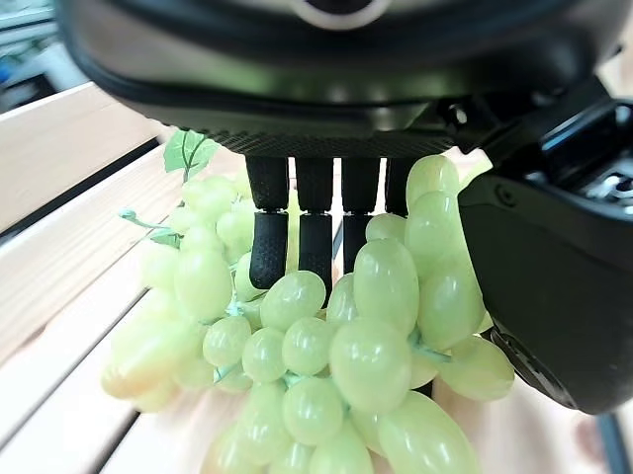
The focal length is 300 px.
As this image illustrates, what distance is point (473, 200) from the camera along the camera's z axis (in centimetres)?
6.5

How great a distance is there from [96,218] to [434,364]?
11.98 inches

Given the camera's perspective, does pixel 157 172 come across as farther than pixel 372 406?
Yes

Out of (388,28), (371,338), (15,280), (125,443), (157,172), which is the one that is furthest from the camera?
(157,172)

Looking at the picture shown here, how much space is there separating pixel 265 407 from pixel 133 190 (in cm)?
28.9

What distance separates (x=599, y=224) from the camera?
0.045 metres

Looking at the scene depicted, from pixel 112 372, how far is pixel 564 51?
158mm

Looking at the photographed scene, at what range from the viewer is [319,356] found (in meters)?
0.084

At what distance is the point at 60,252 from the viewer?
0.787 ft

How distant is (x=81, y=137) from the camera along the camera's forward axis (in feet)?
0.861

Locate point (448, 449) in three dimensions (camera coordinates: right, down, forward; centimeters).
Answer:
(2.9, 5.1, 7.6)

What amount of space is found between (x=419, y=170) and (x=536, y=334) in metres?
0.055

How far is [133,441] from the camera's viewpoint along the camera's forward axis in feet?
0.481

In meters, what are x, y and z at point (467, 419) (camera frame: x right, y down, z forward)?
(0.055, 0.070, 0.122)

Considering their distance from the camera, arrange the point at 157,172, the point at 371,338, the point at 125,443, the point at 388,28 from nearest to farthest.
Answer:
1. the point at 388,28
2. the point at 371,338
3. the point at 125,443
4. the point at 157,172

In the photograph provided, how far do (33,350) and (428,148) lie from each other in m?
0.279

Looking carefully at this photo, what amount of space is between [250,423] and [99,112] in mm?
320

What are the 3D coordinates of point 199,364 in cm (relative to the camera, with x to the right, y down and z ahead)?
(-5.5, 4.9, 12.5)

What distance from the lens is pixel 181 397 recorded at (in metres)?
0.144

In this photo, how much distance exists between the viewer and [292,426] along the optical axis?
82mm

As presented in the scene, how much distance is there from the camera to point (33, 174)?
0.758 feet

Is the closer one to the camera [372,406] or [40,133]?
[372,406]
